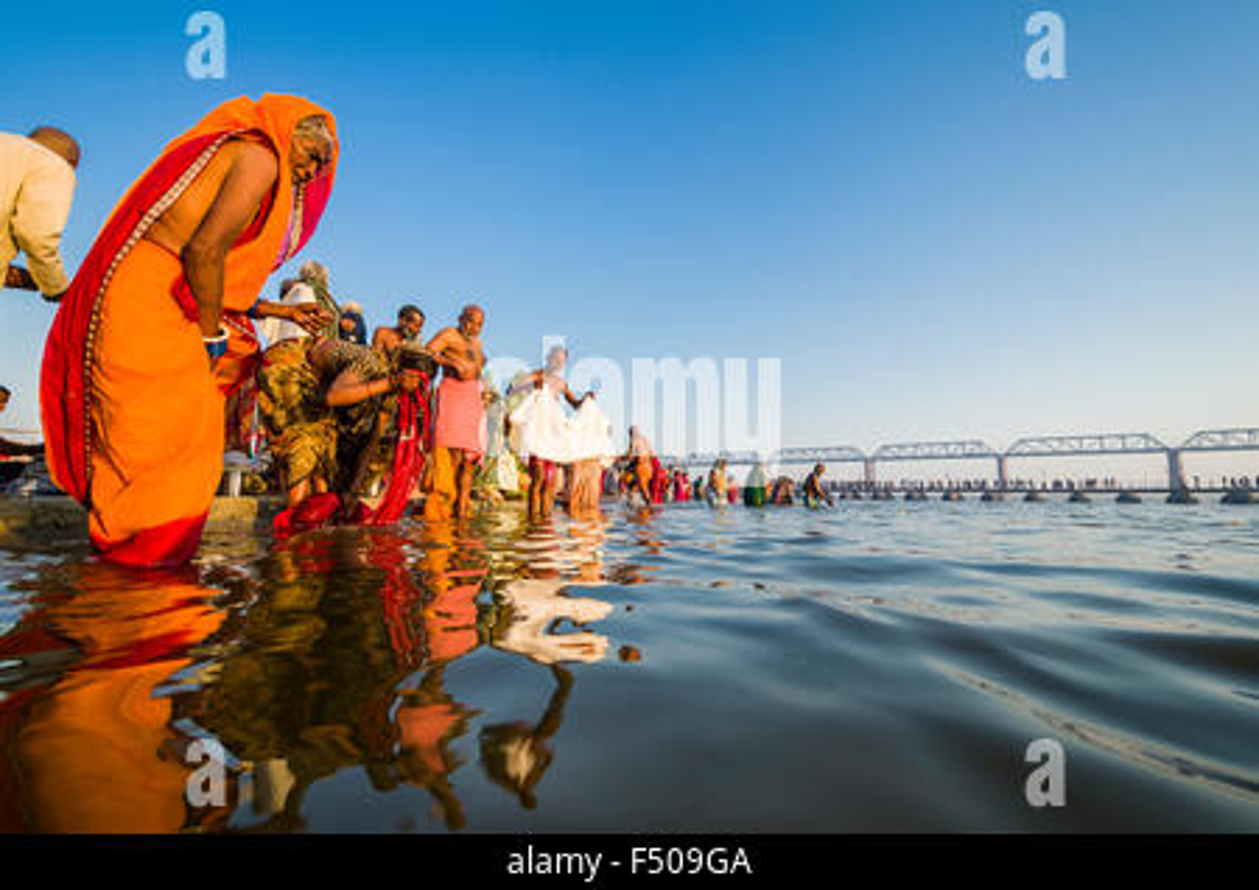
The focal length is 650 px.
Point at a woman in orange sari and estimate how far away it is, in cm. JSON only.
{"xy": [177, 320], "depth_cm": 190.8}
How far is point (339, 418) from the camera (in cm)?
339.1
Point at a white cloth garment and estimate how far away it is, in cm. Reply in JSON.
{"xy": [560, 429], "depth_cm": 500.5}
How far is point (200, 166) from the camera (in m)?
1.90
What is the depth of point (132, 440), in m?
1.88
